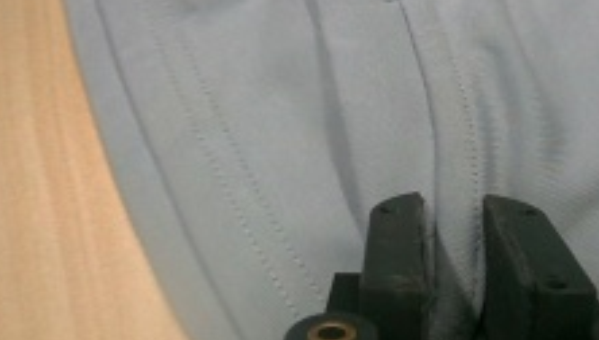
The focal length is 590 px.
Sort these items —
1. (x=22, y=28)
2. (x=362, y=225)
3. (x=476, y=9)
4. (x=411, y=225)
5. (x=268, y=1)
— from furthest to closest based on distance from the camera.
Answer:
(x=22, y=28) > (x=268, y=1) > (x=476, y=9) > (x=362, y=225) > (x=411, y=225)

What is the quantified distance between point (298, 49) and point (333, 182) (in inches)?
1.56

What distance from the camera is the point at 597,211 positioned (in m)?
0.103

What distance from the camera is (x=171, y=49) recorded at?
15.3cm

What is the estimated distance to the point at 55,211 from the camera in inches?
5.81

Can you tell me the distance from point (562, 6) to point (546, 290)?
0.091 metres

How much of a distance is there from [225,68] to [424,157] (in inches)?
2.23

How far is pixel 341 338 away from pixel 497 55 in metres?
0.084

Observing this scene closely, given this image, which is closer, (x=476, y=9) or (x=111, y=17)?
(x=476, y=9)

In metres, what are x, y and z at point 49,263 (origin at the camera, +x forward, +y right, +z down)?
(0.141, -0.055, 0.021)

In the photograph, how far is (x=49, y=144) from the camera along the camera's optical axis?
0.517ft

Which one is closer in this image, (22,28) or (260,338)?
(260,338)

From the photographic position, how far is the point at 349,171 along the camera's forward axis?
120 millimetres

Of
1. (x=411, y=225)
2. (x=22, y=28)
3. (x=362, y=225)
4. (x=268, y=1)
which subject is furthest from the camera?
(x=22, y=28)

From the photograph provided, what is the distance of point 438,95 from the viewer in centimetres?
12.0

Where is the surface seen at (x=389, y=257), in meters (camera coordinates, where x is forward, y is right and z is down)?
(0.080, 0.013, 0.012)

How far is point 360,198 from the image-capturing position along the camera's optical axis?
0.115 m

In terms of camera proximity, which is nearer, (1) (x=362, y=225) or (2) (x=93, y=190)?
(1) (x=362, y=225)

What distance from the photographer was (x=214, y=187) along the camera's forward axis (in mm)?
122

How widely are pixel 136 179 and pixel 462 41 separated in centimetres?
7.7

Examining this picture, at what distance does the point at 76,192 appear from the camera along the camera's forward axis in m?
0.149

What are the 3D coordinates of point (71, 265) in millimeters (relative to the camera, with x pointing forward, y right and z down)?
(139, -50, 22)

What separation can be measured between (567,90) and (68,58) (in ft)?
0.418
